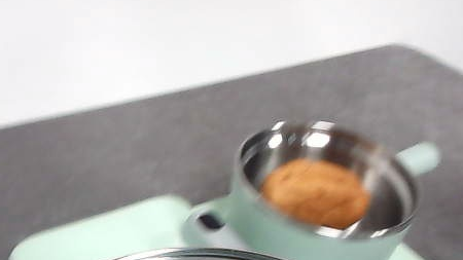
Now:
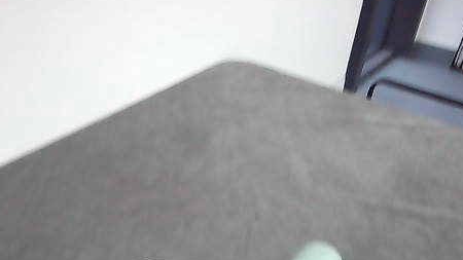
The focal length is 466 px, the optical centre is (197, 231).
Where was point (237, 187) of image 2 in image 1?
[376, 132]
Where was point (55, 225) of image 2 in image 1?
[242, 124]
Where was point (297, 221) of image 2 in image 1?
hidden
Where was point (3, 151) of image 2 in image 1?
[216, 72]
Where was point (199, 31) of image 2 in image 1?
[379, 15]
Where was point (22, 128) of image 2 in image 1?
[232, 59]
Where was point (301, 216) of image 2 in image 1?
hidden
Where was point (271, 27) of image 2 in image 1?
[444, 25]
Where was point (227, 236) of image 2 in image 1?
hidden
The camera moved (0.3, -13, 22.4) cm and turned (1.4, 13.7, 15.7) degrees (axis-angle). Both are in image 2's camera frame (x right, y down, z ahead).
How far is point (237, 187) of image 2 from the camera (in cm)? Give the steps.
In image 1: (376, 132)
Lens distortion: small
Corrected for the turn = (376, 132) rotated by (-1.4, -13.7, -15.7) degrees = (228, 121)
Shift in y = 121 - 187 = -66 px
Pixels from centre = 121 - 231 = -110 px
Depth = (focal length × move down - pixels from centre × move ahead) / shift = (466 × (-13) - (-110) × 22.4) / (-66) = (-6058 - (-2464)) / (-66) = -3594 / (-66) = 54.5 cm
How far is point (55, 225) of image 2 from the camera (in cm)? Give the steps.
In image 1: (242, 124)
Lens distortion: small
Corrected for the turn = (242, 124) rotated by (-1.4, -13.7, -15.7) degrees = (102, 142)
Shift in y = 142 - 225 = -83 px
Pixels from centre = 142 - 231 = -89 px
Depth = (focal length × move down - pixels from centre × move ahead) / shift = (466 × (-13) - (-89) × 22.4) / (-83) = (-6058 - (-1993.6)) / (-83) = -4064.4 / (-83) = 49.0 cm
